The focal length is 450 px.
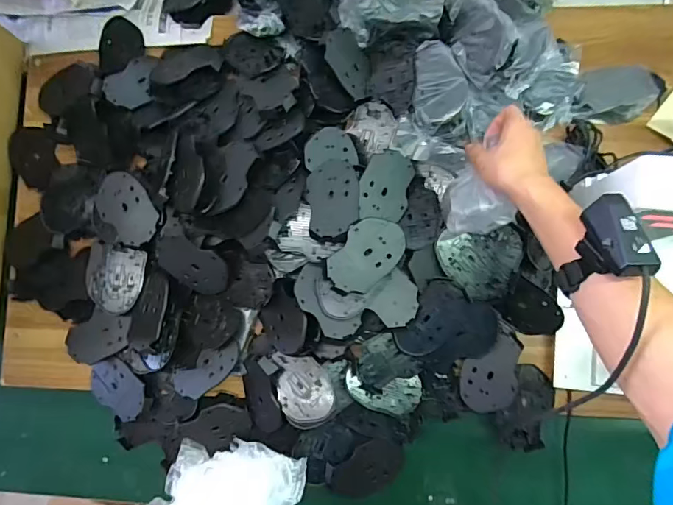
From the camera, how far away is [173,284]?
25.15 inches

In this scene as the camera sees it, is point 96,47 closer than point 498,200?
No

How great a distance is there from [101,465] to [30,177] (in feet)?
1.574

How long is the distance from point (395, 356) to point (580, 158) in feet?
1.237

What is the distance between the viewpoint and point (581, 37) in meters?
0.772

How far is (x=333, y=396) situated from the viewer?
1.968 ft

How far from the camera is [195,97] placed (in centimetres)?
69.5

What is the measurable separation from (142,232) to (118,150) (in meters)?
0.148

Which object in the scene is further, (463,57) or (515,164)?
(463,57)

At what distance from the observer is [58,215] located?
26.78 inches

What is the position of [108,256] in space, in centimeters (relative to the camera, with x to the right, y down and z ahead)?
(-34.4, 0.6, 66.2)

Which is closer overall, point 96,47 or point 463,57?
point 463,57

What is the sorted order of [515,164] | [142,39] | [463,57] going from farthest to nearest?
[142,39] → [463,57] → [515,164]

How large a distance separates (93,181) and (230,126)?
0.763ft

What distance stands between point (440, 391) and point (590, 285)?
0.292 m

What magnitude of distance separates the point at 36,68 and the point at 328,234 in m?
0.587

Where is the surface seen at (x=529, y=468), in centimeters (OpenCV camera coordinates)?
(28.1, 31.6, 65.2)

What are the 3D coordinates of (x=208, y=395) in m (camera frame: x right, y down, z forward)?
(-0.188, 0.211, 0.646)

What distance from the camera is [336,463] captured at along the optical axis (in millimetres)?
647

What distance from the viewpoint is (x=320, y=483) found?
0.649 m

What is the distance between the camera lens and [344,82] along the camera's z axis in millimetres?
656

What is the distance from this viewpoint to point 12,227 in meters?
0.711

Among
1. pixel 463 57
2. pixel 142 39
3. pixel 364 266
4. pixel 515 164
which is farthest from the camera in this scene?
pixel 142 39
